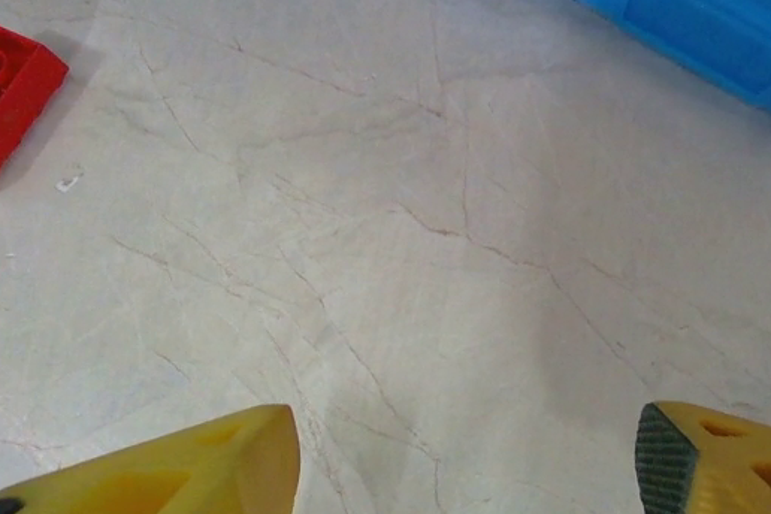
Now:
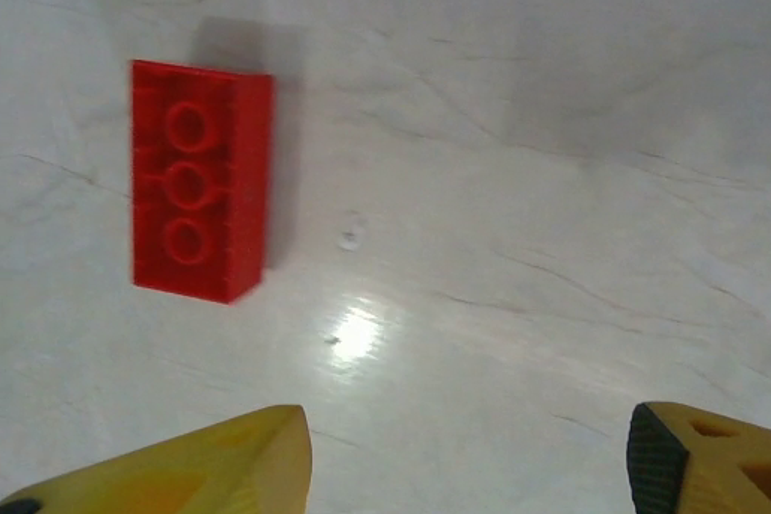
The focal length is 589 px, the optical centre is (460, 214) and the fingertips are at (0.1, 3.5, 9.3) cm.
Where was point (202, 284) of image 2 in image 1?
out of view
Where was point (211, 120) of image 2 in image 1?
[8, 64]
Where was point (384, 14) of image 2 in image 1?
[157, 59]
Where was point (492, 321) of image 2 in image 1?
[139, 266]
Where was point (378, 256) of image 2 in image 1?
[80, 200]
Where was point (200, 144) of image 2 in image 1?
out of view
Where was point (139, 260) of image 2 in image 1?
out of view
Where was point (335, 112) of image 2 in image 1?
[99, 103]
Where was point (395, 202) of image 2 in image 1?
[110, 167]
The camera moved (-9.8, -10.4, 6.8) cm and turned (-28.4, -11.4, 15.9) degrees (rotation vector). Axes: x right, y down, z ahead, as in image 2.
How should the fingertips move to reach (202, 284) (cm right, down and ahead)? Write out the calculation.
Match in image 1: out of view, so can't triangulate
Estimated depth ≈ 16.6 cm
Right of the camera = (x - centre x) × depth / focal length = (202 - 460) × 16.6 / 589 = -7.3 cm
Down from the camera = (y - centre y) × depth / focal length = (284 - 214) × 16.6 / 589 = 2.0 cm
Offset = (right, down, depth) - fingertips = (-7.3, 2.0, 16.6) - (0.1, 3.5, 9.3) = (-7.4, -1.5, 7.3) cm
Between the fingers? no
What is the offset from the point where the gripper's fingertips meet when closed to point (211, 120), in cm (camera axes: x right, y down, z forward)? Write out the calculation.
Match in image 1: (8, 64)
Lens distortion: small
With the camera's turn undone = (8, 64) rotated by (28.4, 11.4, -15.9) degrees = (35, -125)
Parallax in y = -125 - 120 = -245 px
Pixels from centre = -125 - 214 = -339 px
Depth = (focal length × move down - pixels from centre × move ahead) / parallax = (589 × (-10.4) - (-339) × 6.8) / (-245) = (-6125.6 - (-2305.2)) / (-245) = -3820.4 / (-245) = 15.6 cm
Right of the camera = (x - centre x) × depth / focal length = (211 - 460) × 15.6 / 589 = -6.6 cm
Down from the camera = (y - centre y) × depth / focal length = (120 - 214) × 15.6 / 589 = -2.5 cm
Offset = (right, down, depth) - fingertips = (-6.6, -2.5, 15.6) - (0.1, 3.5, 9.3) = (-6.7, -6.0, 6.3) cm
Between the fingers? no
